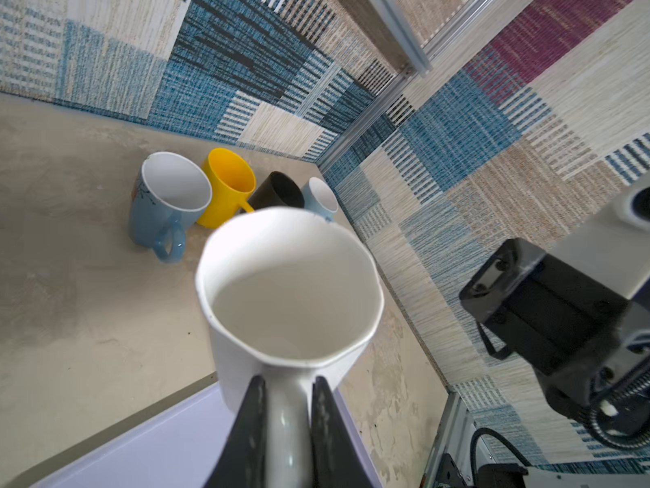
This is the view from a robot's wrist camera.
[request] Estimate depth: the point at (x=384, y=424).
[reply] 0.499 meters
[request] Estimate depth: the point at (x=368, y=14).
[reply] 0.546 meters
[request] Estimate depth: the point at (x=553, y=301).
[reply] 0.216 meters
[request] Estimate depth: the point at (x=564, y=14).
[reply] 0.581 meters
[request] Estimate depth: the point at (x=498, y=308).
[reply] 0.230 meters
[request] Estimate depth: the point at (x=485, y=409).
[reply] 0.728 meters
